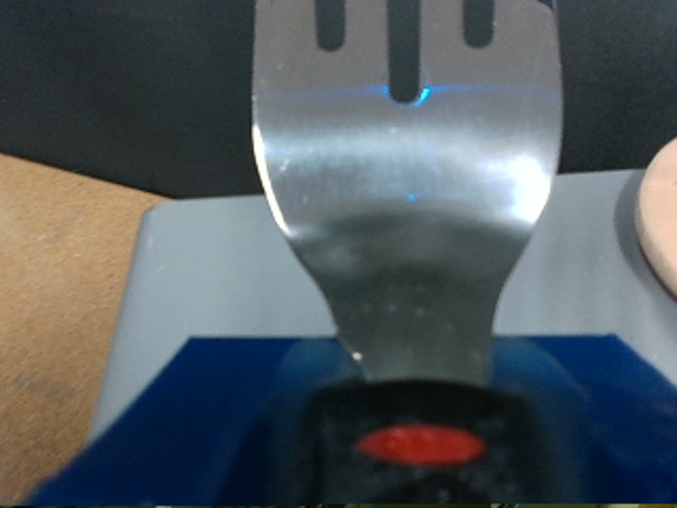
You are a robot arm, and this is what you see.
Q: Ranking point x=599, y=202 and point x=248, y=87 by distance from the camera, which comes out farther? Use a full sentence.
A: Comparing point x=248, y=87 and point x=599, y=202, the more distant object is point x=248, y=87.
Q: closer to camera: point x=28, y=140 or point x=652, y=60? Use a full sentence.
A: In this photo, of point x=28, y=140 and point x=652, y=60, the one closer to the camera is point x=652, y=60.
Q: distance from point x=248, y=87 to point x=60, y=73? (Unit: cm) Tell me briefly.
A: Straight-line distance, point x=248, y=87 to point x=60, y=73: 17.9 cm.
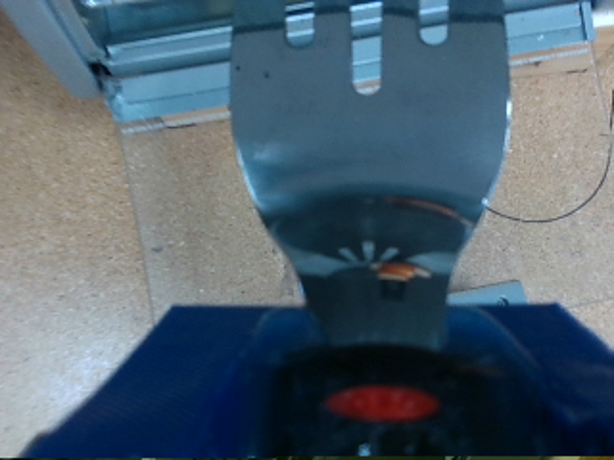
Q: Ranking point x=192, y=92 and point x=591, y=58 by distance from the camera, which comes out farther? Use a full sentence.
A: Comparing point x=591, y=58 and point x=192, y=92, the more distant object is point x=591, y=58.
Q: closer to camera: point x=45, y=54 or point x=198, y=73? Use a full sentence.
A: In this photo, of point x=45, y=54 and point x=198, y=73, the one closer to the camera is point x=45, y=54.
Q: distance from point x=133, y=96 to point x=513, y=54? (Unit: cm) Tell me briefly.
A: Straight-line distance, point x=133, y=96 to point x=513, y=54: 23.2 cm.
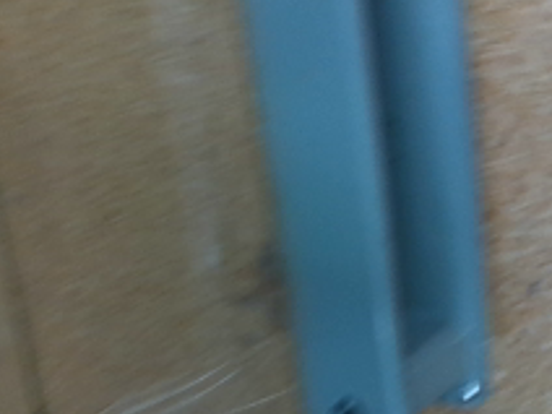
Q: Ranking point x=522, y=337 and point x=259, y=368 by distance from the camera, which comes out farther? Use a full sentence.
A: Comparing point x=259, y=368 and point x=522, y=337, the more distant object is point x=259, y=368.
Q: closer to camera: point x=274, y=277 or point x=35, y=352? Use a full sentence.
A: In this photo, of point x=274, y=277 and point x=35, y=352, the one closer to the camera is point x=274, y=277.
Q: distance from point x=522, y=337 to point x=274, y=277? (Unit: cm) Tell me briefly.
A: Straight-line distance, point x=522, y=337 to point x=274, y=277: 7.1 cm.
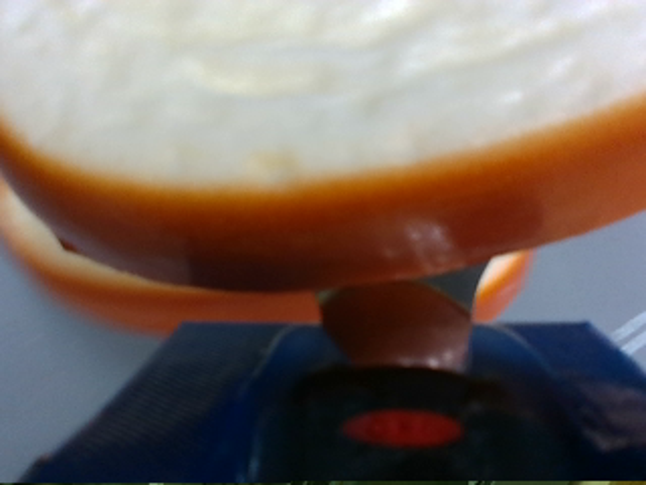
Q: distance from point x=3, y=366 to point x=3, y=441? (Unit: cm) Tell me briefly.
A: Straight-line distance, point x=3, y=366 to point x=3, y=441: 2.0 cm.
